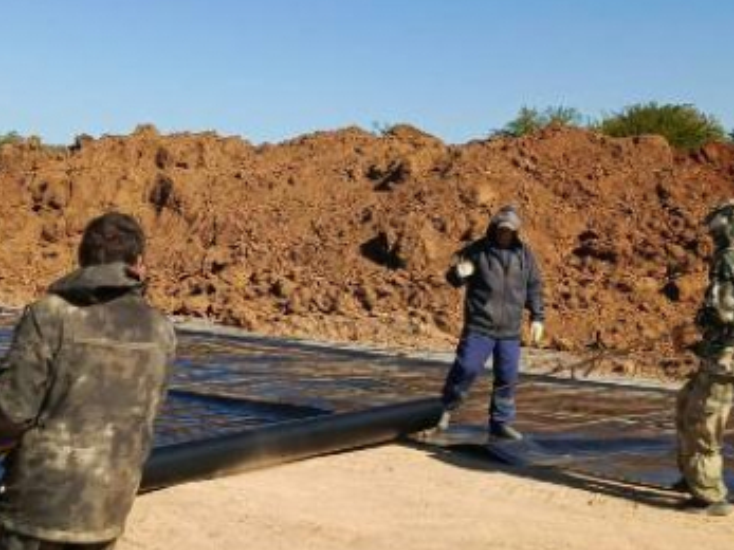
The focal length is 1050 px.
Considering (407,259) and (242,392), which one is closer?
(242,392)

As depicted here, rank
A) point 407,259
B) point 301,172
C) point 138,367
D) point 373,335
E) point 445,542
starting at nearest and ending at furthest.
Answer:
point 138,367 → point 445,542 → point 373,335 → point 407,259 → point 301,172

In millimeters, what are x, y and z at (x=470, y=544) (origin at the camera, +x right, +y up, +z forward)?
(560, -1501, 5949)

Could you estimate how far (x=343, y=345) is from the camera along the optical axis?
16.0 m

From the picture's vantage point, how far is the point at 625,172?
23423 mm

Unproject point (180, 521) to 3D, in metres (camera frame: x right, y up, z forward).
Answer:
(-1.09, -1.44, 6.04)

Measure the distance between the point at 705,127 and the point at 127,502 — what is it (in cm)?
3100

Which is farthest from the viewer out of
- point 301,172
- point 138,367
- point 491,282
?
point 301,172

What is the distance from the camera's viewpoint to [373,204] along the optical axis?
23806 mm

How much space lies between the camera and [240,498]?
664 centimetres

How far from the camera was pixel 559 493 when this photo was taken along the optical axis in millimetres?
7326

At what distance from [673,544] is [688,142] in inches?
1054

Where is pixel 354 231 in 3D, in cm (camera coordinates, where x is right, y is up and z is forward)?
(-32, 94, 2280)

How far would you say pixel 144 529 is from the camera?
5818mm

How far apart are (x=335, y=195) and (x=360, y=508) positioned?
1880 centimetres

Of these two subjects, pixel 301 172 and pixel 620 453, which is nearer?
pixel 620 453

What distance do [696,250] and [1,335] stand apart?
41.5 feet

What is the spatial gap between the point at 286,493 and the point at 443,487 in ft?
3.70

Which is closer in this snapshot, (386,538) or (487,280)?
(386,538)

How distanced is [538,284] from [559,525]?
9.30 ft

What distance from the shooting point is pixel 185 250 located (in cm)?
2486

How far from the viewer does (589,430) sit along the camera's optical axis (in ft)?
32.1

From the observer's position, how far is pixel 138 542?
560 centimetres
